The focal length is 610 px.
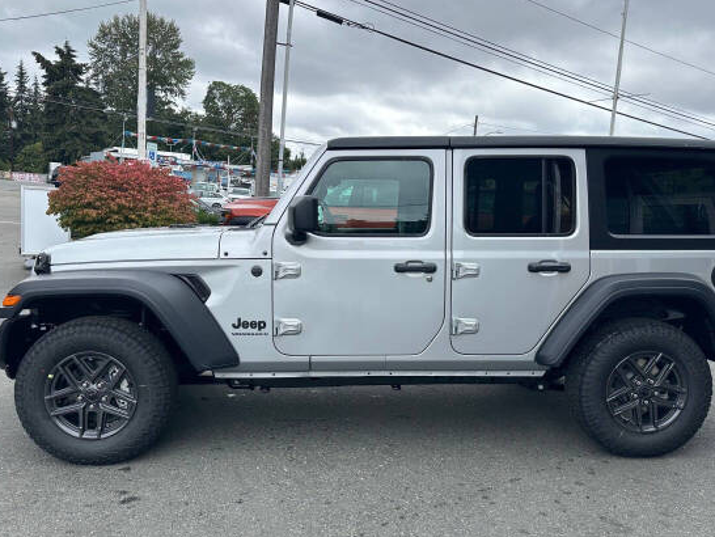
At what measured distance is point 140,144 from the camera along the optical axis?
15335 millimetres

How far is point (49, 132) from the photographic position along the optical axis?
7411 centimetres

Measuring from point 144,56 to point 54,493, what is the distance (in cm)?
1452

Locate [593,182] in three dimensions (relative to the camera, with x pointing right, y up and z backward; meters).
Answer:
(1.44, 0.52, -3.65)

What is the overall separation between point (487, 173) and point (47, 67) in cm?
8011

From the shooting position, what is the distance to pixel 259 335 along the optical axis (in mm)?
3530

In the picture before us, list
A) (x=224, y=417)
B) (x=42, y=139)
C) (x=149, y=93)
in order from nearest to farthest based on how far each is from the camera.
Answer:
(x=224, y=417)
(x=149, y=93)
(x=42, y=139)

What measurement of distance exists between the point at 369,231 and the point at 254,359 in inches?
39.7

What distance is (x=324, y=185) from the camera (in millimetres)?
3628

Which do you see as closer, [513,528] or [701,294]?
[513,528]

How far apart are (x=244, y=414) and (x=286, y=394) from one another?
0.55 metres

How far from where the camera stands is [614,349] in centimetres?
357

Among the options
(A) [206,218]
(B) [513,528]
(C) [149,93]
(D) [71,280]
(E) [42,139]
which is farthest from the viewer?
(E) [42,139]

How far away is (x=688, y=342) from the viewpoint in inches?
142

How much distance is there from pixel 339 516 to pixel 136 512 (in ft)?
3.30

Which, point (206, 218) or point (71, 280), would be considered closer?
point (71, 280)

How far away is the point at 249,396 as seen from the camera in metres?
4.86

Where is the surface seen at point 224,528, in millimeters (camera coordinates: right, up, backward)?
(-631, -1236, -2884)

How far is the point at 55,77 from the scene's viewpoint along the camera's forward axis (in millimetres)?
72997

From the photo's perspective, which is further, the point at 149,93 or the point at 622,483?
the point at 149,93

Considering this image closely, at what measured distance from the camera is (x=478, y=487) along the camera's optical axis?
131 inches

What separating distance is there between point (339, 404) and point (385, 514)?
5.58ft

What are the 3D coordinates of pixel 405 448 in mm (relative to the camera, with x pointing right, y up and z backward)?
(306, -1152, -3850)
